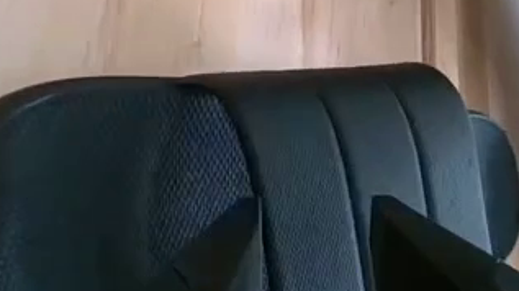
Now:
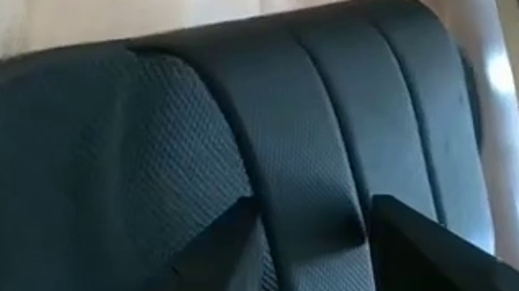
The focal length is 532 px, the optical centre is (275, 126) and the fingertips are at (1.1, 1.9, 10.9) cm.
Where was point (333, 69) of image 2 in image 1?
[345, 121]
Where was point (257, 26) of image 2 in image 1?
[287, 77]
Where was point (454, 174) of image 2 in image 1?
[457, 222]
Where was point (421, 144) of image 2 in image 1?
[425, 195]
